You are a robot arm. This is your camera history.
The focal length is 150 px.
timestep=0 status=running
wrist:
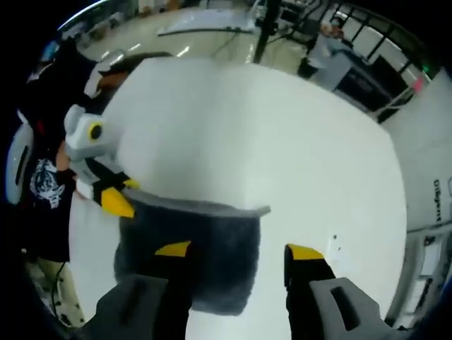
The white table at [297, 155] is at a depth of 0.293 m.
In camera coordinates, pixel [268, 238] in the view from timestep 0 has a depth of 0.234 m.
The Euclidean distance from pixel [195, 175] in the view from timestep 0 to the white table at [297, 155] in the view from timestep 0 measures 0.205 m.
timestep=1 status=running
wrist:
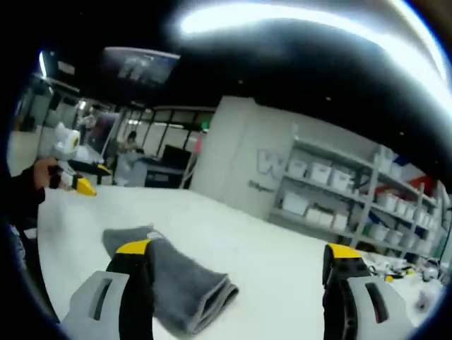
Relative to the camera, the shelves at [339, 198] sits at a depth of 2.365 m.
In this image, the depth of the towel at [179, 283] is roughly 0.230 m.
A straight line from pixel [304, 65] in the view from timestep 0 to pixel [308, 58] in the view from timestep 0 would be 0.169 m long.
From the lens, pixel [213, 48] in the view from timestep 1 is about 1.809 m away.
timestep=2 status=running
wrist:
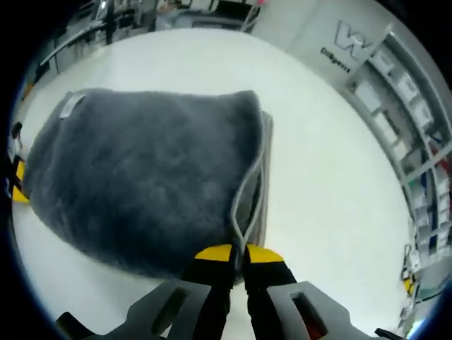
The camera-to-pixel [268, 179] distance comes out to 0.162 m.
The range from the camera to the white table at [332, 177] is 0.208 m.
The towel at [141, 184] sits 0.105 m from the camera.
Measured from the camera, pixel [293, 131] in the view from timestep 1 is 2.146 m away.
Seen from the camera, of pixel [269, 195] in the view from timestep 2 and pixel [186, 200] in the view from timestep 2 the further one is pixel [269, 195] in the view from timestep 2.
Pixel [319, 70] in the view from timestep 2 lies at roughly 1.598 m from the camera.
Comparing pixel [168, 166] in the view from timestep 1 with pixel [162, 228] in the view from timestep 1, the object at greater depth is pixel [168, 166] in the view from timestep 1.
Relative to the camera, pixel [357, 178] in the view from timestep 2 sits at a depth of 0.244 m.
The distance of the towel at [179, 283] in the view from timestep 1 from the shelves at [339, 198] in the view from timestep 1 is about 3.007 m.
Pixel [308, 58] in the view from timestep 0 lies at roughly 1.483 m from the camera.
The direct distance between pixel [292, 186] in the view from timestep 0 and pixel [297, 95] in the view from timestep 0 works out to 0.278 m.
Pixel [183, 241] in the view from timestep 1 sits 0.458 m from the camera.
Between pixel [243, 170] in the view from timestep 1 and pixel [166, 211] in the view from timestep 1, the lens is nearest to pixel [166, 211] in the view from timestep 1.
